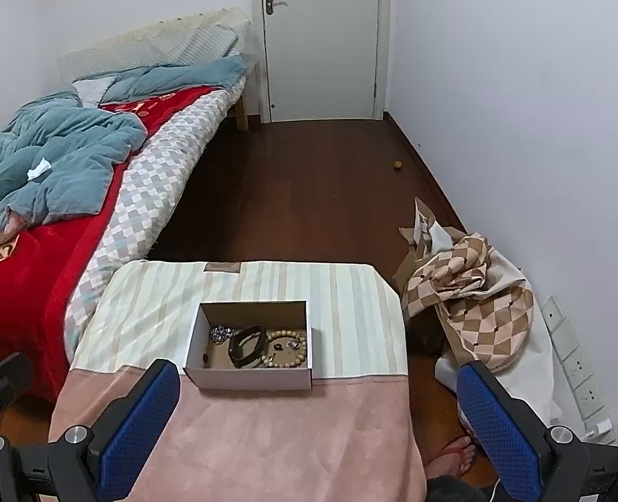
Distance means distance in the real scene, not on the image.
- how far pixel (475, 217) from pixel (140, 100)
- 184.7 cm
- I want to know how far pixel (495, 239) is from the camera.
- 106.5 cm
- Guess how far pixel (422, 413) is from the lens.
- 83.1 cm
